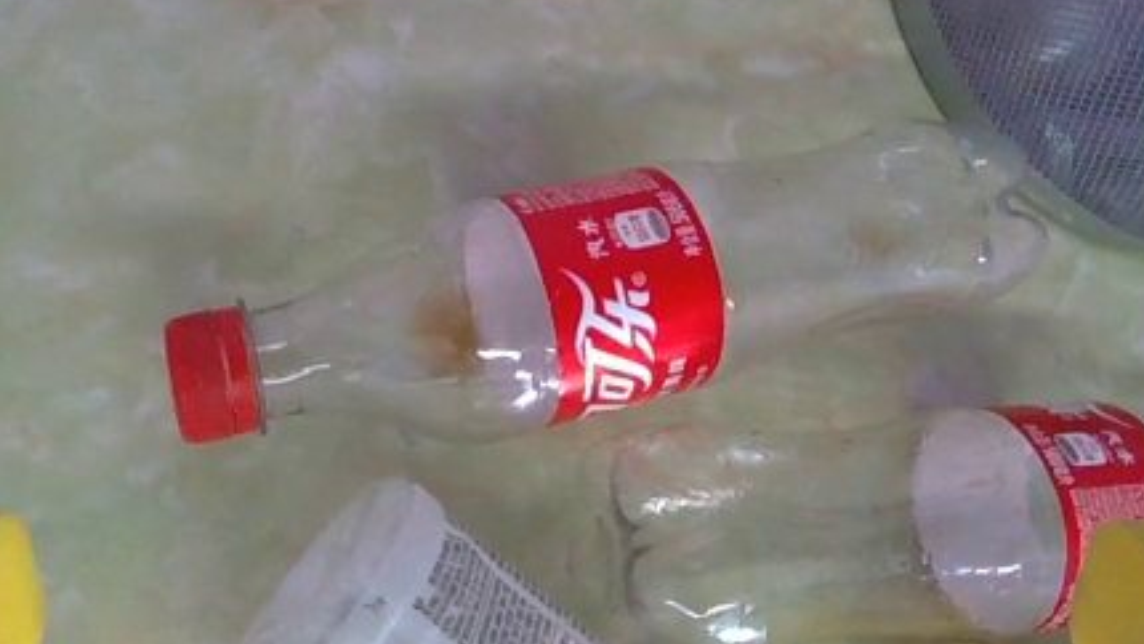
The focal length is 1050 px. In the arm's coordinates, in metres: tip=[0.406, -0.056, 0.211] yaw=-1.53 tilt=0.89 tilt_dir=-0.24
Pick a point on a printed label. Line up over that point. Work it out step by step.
Printed label: at (623, 246)
Going straight down, the gripper lands at: (336, 520)
Gap right in the picture ≈ 0.061 m
Gap up in the picture ≈ 0.065 m
Picture right, in the arm's axes = (cos(yaw), sin(yaw)) = (cos(-1.53), sin(-1.53)) = (0.041, -0.999)
Picture up, in the arm's axes = (-sin(yaw), cos(yaw)) = (0.999, 0.041)
Move = gap right × picture right + gap up × picture up = 0.061 × (0.041, -0.999) + 0.065 × (0.999, 0.041) = (0.067, -0.058) m
Goal = tip + move = (0.406, -0.056) + (0.067, -0.058) = (0.473, -0.114) m
Length of the move = √(0.067² + (-0.058)²) = 0.089 m
Already lined up (within 0.02 m)? 0.089 ≥ 0.02, so no
